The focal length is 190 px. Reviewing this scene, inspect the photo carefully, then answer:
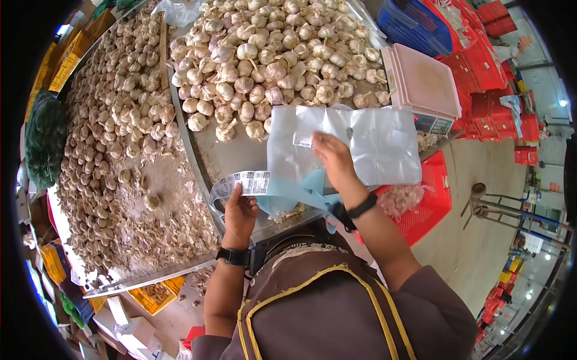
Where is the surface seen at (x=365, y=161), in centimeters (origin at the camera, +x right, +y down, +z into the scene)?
(19.9, -5.9, 53.0)

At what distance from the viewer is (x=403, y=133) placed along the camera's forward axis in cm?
50.0

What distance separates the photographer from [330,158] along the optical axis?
0.371 metres

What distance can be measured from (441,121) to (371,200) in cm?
53.6

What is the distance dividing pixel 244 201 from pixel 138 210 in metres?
0.436

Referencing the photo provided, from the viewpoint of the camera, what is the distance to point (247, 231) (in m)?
0.389

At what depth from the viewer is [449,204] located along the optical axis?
936 mm

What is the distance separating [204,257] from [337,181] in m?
0.477

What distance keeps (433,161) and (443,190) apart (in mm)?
207

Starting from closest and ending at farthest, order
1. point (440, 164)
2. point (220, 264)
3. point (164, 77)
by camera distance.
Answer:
point (220, 264) → point (164, 77) → point (440, 164)

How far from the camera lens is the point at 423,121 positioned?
541mm

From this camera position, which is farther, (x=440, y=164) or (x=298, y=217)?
(x=440, y=164)

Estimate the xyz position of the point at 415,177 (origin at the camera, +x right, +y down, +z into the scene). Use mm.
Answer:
(370, -11, 504)

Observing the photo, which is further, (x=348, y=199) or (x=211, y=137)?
(x=211, y=137)

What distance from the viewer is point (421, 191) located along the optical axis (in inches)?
41.57

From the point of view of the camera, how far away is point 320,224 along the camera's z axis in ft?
1.705

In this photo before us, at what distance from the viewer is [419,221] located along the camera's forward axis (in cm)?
103.4

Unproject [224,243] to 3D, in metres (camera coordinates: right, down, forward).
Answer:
(-0.163, 0.137, 0.369)

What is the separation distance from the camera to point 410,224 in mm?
1038

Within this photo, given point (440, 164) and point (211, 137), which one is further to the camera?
point (440, 164)

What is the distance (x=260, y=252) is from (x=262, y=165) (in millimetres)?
258

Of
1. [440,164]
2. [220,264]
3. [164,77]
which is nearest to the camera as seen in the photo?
[220,264]

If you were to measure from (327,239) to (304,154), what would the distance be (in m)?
0.248
